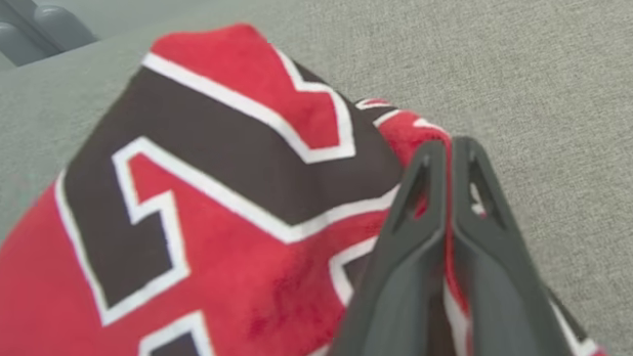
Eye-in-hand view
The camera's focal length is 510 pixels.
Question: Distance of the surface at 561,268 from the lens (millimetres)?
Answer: 183mm

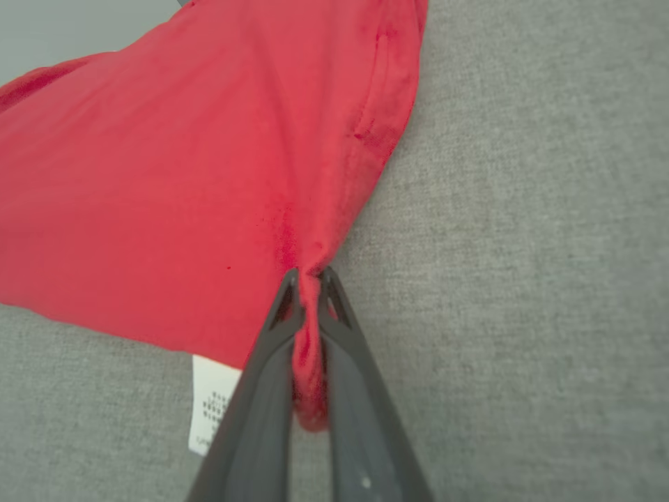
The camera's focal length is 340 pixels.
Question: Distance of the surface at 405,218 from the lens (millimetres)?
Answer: 117mm

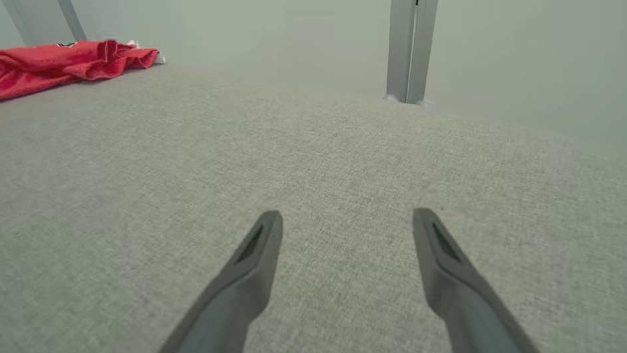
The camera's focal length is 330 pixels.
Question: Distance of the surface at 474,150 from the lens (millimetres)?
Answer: 206mm

